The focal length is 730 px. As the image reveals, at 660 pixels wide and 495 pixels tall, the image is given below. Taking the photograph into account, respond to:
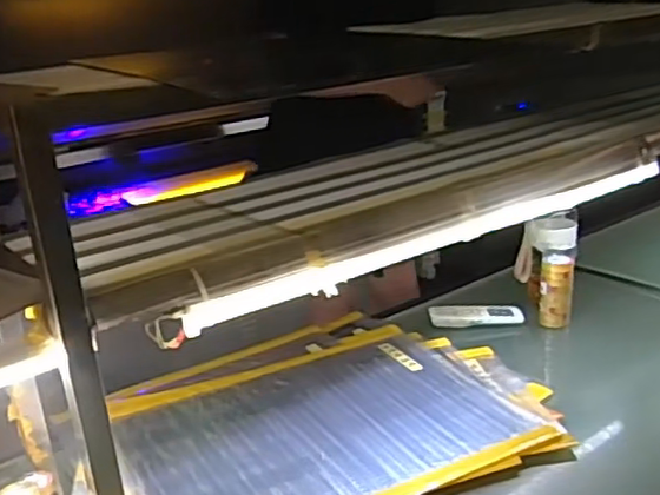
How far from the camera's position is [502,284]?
4.581 feet

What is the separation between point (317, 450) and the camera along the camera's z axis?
37.38 inches

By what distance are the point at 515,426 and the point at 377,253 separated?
12.29 inches

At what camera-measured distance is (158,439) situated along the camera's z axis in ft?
3.24

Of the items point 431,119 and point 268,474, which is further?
point 431,119

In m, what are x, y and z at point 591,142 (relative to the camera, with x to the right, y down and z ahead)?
(0.415, -0.165, 1.216)

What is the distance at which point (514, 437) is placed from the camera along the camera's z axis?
95.2 cm

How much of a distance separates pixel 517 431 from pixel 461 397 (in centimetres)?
11.1

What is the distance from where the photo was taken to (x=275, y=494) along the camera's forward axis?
86.6cm

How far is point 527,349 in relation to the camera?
140.5 cm

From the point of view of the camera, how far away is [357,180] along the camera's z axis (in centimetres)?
103.8

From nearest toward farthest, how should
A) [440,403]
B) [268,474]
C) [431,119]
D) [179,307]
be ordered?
1. [179,307]
2. [268,474]
3. [440,403]
4. [431,119]

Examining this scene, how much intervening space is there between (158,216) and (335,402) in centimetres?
37.1

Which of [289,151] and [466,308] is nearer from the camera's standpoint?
[466,308]

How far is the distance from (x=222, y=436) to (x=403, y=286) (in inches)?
36.92

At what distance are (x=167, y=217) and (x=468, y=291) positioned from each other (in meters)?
0.66

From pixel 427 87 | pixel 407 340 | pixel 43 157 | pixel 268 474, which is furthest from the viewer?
pixel 427 87

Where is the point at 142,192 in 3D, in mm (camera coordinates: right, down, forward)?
(-643, -182, 2486)

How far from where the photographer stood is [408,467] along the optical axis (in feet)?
2.99

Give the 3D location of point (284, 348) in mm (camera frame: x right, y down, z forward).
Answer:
(-79, 172, 1229)

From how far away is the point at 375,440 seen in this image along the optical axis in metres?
0.97

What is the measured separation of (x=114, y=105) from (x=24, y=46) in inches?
69.84

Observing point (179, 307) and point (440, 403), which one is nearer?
point (179, 307)
